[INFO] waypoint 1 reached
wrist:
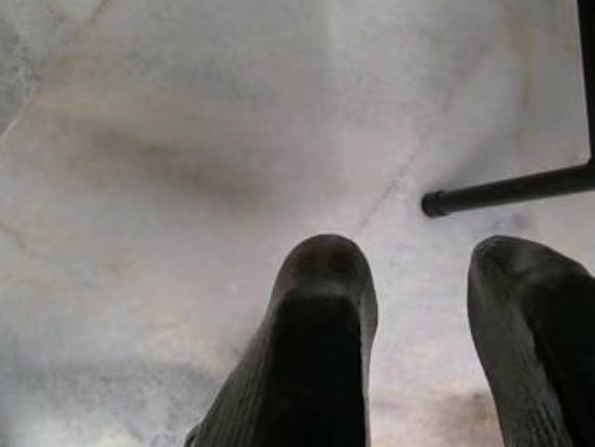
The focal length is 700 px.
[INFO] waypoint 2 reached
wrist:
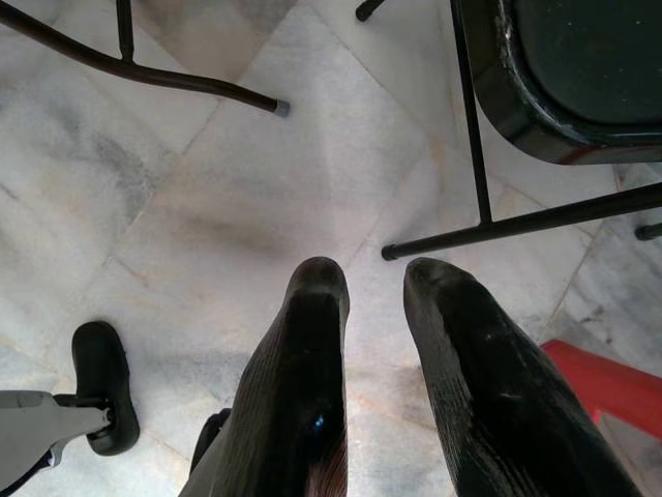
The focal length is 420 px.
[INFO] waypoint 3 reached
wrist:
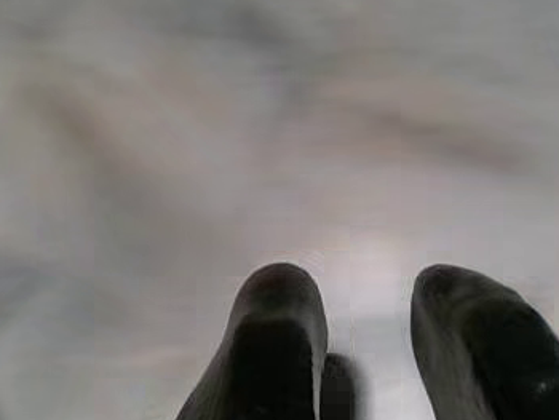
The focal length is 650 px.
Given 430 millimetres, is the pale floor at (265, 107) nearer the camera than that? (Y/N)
N
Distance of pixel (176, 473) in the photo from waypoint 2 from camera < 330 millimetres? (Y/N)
N
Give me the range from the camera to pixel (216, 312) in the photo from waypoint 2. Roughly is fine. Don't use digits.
Six hundred fifty-one millimetres
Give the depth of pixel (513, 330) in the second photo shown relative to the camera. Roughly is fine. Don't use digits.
Seventy-four millimetres
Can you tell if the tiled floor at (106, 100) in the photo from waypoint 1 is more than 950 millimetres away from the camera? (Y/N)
N
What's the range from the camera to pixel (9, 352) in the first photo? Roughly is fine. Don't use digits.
Six hundred fifty-seven millimetres
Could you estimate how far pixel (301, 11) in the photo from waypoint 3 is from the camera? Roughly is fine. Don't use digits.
Seven hundred seventy-three millimetres
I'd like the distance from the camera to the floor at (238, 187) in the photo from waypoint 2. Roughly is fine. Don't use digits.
Six hundred seventy-one millimetres
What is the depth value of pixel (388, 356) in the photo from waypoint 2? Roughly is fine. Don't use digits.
Six hundred fifty-eight millimetres
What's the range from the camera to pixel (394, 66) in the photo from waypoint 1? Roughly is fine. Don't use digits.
Six hundred sixty-five millimetres
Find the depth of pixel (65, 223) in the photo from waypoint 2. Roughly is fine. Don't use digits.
Six hundred fifty-six millimetres
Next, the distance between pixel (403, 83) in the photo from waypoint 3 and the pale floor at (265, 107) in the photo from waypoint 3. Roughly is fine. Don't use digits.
One hundred sixty-one millimetres
